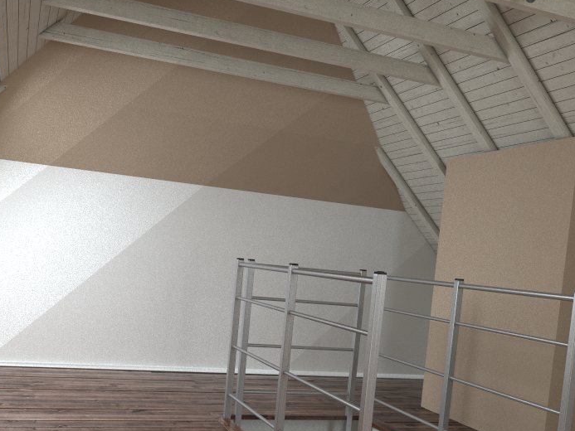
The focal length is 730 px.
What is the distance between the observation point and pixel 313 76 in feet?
14.8

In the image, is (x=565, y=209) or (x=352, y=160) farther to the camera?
(x=352, y=160)

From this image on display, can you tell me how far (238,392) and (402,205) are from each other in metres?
2.40

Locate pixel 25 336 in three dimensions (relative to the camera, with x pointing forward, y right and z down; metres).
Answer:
(4.68, -1.69, 0.78)

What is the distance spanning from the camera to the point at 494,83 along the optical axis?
383 centimetres

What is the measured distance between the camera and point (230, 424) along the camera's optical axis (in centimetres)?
351

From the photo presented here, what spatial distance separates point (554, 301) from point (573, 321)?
96 cm

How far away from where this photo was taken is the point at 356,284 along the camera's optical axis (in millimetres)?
5498

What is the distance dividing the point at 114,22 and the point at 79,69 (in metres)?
0.35

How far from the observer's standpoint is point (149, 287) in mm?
4967

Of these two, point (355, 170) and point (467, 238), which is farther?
point (355, 170)

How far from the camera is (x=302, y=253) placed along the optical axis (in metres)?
5.35

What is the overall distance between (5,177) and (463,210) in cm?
282

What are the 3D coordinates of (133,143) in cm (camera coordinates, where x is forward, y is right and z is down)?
(482, -99, -45)

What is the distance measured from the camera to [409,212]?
221 inches

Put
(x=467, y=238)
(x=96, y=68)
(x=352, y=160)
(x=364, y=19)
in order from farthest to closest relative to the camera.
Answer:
(x=352, y=160), (x=96, y=68), (x=467, y=238), (x=364, y=19)

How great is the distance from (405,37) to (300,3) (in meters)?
0.52

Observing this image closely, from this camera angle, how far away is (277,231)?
5.30m

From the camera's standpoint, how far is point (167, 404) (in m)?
3.87

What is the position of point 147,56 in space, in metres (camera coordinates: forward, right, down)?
(4.20, -0.77, -0.86)

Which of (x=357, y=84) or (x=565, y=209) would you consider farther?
(x=357, y=84)

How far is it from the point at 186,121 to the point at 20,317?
5.38 ft

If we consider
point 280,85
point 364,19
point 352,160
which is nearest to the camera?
point 364,19
